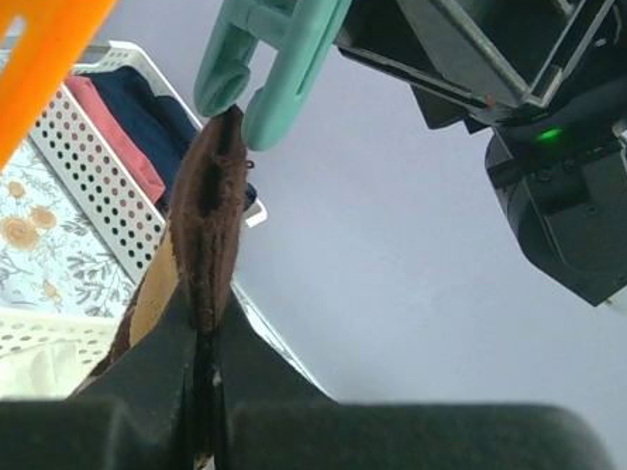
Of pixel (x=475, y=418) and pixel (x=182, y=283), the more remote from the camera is pixel (x=182, y=283).
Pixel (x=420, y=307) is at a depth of 81 cm.
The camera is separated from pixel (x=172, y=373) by 9 cm.
